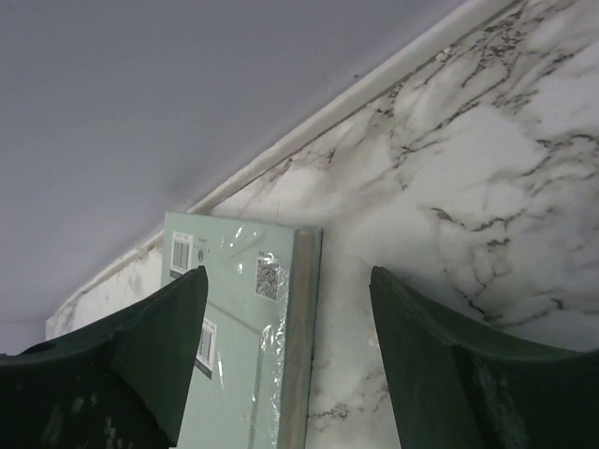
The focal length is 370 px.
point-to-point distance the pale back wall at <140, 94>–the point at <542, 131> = 16.0 cm.
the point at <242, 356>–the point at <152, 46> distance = 14.6 cm.
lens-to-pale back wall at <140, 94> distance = 16.6 cm.
